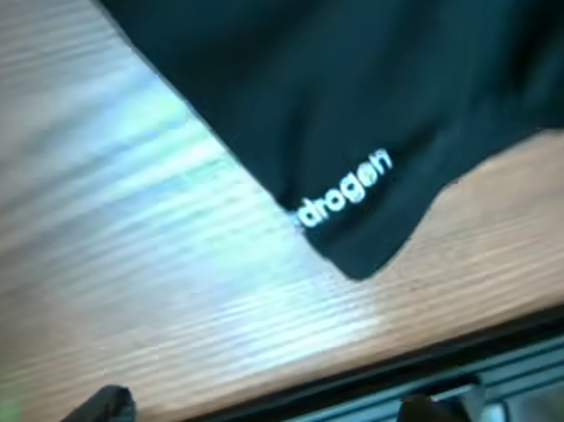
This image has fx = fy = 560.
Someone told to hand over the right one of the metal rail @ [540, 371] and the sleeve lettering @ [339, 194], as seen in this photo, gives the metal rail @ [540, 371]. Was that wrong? no
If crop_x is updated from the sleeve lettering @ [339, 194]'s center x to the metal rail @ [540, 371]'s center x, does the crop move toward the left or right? right
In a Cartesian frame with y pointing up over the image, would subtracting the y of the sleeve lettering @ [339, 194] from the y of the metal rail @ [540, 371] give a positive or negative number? negative
